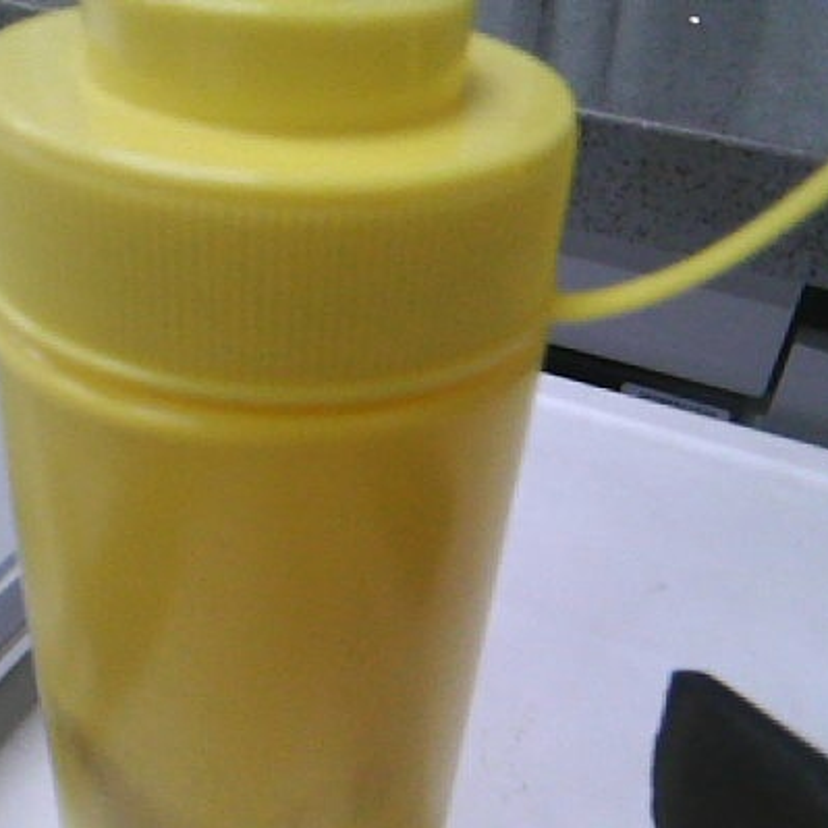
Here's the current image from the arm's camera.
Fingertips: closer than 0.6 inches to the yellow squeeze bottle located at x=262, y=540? No.
